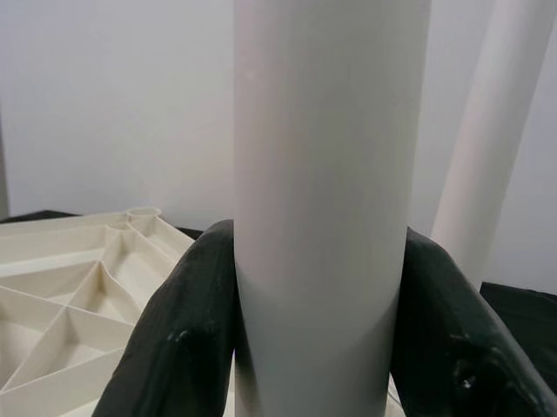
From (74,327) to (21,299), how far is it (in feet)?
0.19

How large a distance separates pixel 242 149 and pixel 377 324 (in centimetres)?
4.1

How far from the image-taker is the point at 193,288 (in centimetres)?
6.1

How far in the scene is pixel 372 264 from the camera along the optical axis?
0.06 meters

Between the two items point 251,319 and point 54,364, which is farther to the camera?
point 54,364

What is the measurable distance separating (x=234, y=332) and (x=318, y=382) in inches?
0.72

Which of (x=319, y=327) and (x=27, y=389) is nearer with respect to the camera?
(x=319, y=327)

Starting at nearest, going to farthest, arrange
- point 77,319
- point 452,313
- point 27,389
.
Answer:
1. point 452,313
2. point 27,389
3. point 77,319

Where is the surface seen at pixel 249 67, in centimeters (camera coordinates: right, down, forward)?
(-0.5, -2.4, 6.1)

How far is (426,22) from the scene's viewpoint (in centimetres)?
6.2

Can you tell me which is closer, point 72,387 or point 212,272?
point 212,272

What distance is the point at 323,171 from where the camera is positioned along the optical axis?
58 mm

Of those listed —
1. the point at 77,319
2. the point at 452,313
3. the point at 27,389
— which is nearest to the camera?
the point at 452,313

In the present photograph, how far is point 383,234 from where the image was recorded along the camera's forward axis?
0.204 ft

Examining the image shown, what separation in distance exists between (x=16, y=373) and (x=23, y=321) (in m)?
0.09

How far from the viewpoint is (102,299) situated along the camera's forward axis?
0.34 metres

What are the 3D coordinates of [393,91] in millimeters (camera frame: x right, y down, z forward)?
(19, -19, 59)

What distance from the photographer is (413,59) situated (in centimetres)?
6.1

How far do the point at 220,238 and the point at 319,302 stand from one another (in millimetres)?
25

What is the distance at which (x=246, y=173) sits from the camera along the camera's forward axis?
0.06m

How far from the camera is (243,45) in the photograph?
0.203 ft

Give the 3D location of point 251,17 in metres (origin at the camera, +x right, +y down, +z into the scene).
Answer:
(-0.005, -0.031, 0.059)
